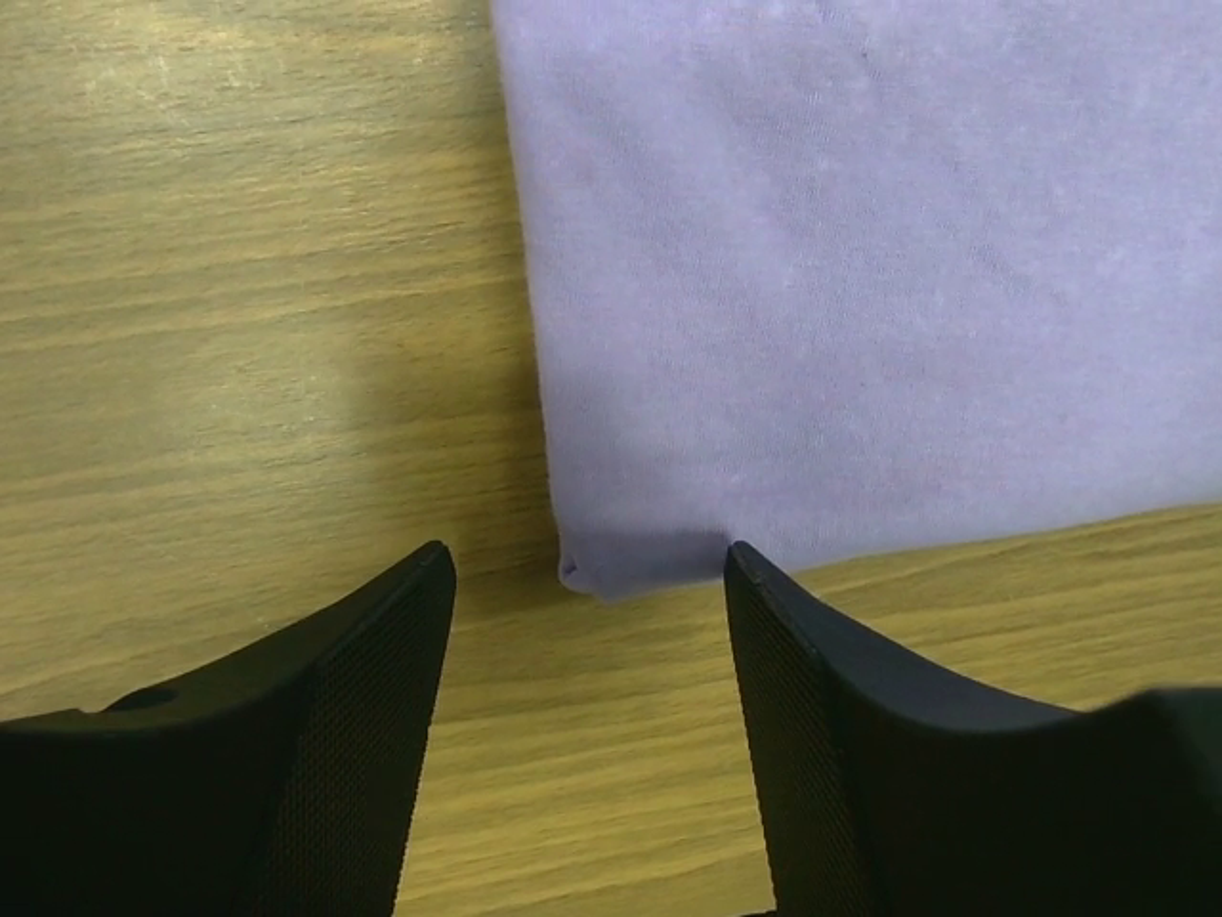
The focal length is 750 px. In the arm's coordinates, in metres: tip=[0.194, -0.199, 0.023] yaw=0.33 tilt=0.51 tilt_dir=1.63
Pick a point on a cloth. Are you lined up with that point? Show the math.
Cloth: at (875, 258)
Where the gripper would land: (581, 551)
Gap right in the picture ~ 0.056 m
Gap up in the picture ~ 0.057 m
Picture right, in the arm's axes = (cos(yaw), sin(yaw)) = (cos(0.33), sin(0.33)) = (0.946, 0.324)
Picture up, in the arm's axes = (-sin(yaw), cos(yaw)) = (-0.324, 0.946)
Move = gap right * picture right + gap up * picture up = 0.056 * (0.946, 0.324) + 0.057 * (-0.324, 0.946) = (0.035, 0.072) m
Target = tip + move = (0.194, -0.199) + (0.035, 0.072) = (0.229, -0.127) m
Distance to move = sqrt(0.035**2 + 0.072**2) = 0.080 m
Lined up (within 0.02 m)? 0.080 >= 0.02, so no
